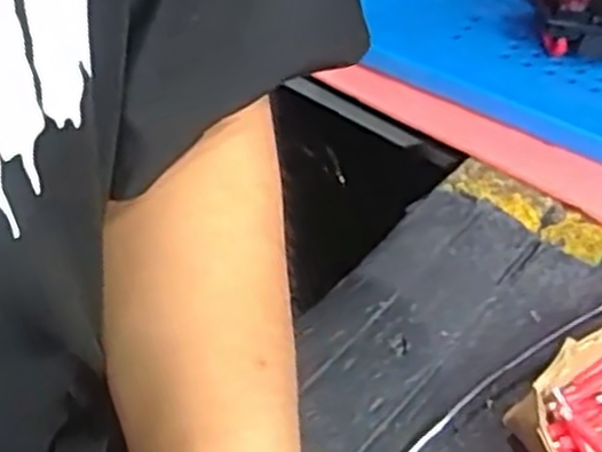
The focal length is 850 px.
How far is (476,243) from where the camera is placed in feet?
1.474

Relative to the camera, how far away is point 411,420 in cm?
37.2

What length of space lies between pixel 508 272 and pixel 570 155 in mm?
100

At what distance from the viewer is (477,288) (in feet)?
1.419

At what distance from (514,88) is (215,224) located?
0.288 meters

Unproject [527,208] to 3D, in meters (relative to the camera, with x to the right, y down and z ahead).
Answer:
(0.125, -0.008, 0.479)

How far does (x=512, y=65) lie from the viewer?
21.68 inches

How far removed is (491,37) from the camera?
0.572 m

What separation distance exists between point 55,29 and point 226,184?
0.118m

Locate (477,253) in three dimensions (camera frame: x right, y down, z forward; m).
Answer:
(0.092, 0.015, 0.446)

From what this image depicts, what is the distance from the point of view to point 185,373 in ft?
0.918

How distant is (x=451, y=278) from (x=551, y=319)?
0.052m

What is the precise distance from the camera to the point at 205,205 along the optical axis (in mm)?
314

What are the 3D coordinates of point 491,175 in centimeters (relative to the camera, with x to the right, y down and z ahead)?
(10.8, -2.7, 49.5)

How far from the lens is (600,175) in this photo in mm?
496

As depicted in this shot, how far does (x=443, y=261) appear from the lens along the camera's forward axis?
44.1 cm
